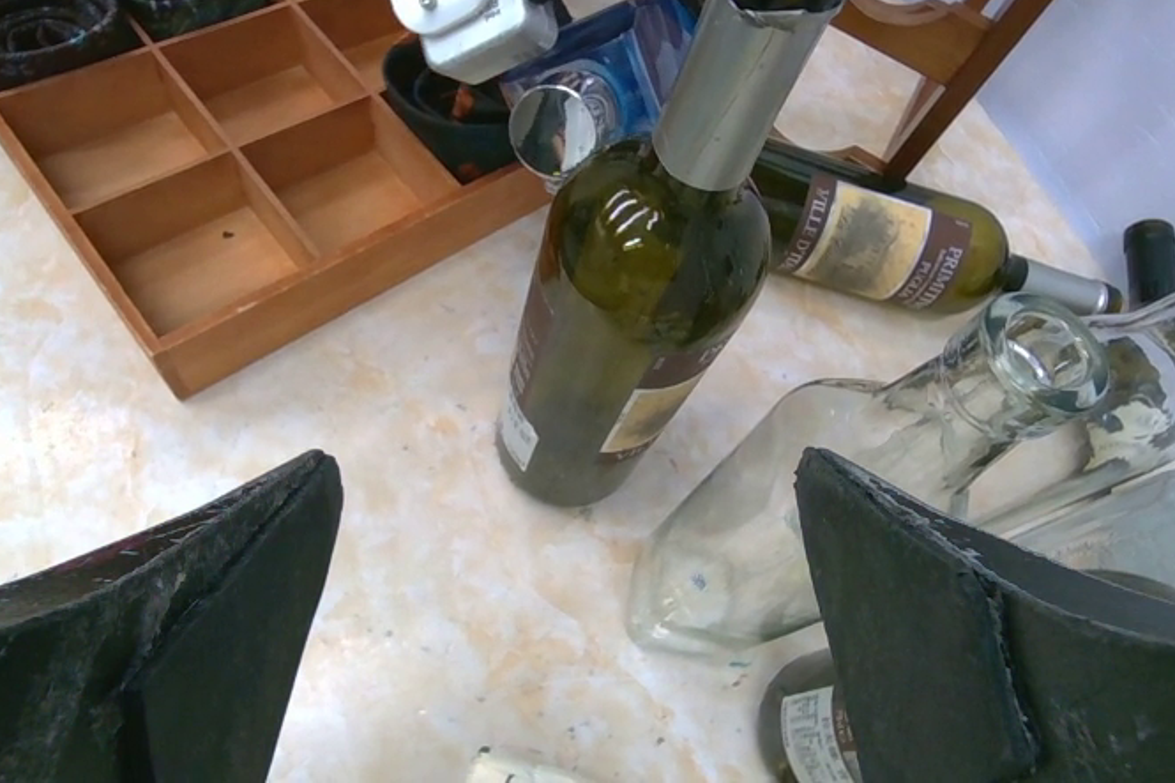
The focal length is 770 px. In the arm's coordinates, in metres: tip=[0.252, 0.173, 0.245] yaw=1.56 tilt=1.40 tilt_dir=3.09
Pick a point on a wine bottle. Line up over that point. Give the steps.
Wine bottle: at (652, 260)
Going straight down, the gripper lands at: (457, 660)
Error right in the image ~ 0.031 m
Error up in the image ~ 0.082 m
Image right, in the arm's axes = (cos(yaw), sin(yaw)) = (cos(1.56), sin(1.56)) = (0.011, 1.000)
Image up, in the arm's axes = (-sin(yaw), cos(yaw)) = (-1.000, 0.011)
Move = error right * image right + error up * image up = 0.031 * (0.011, 1.000) + 0.082 * (-1.000, 0.011) = (-0.082, 0.032) m
New position = tip + move = (0.252, 0.173) + (-0.082, 0.032) = (0.170, 0.205) m
Length of the move = sqrt((-0.082)**2 + 0.032**2) = 0.088 m
Lined up before the move (within 0.02 m)? 0.088 >= 0.02, so no
